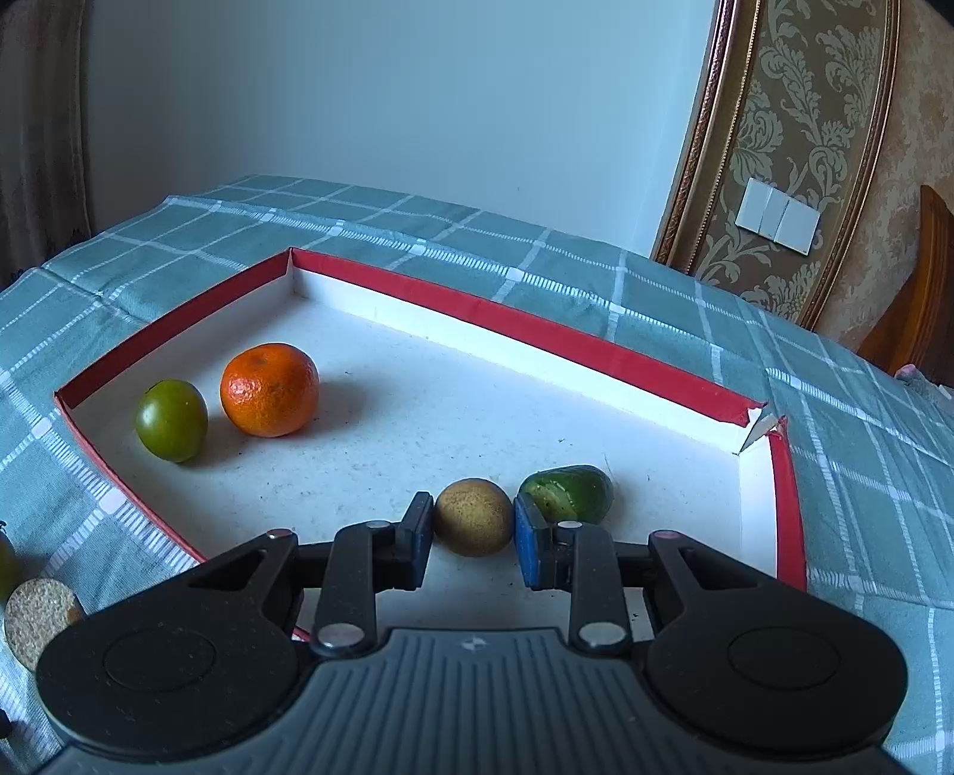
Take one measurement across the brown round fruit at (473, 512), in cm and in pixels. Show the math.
Real size ≈ 2.3 cm
Edge pixels: (473, 478), (473, 556)
Apparent size = 556 - 478 = 78 px
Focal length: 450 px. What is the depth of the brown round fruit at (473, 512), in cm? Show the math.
Depth = focal length · real size / apparent size = 450 · 2.3 / 78 = 13.3 cm
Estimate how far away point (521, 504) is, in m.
0.12
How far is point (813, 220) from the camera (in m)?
0.58
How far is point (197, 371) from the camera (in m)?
0.21
